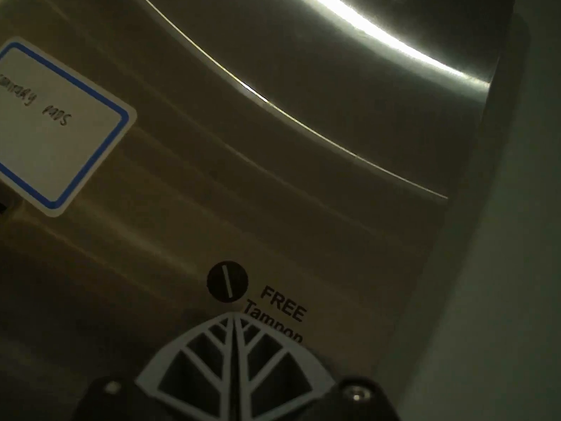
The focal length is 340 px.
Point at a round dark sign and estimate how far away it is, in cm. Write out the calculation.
Location: (228, 281)
Edge pixels: (227, 260), (227, 302)
Apparent size = 302 - 260 = 42 px
True size ~ 1.9 cm
Distance from the camera = focal length * true size / apparent size = 340 * 1.9 / 42 = 15.4 cm
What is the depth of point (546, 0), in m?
0.255
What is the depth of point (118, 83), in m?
0.166
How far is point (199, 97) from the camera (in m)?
0.172
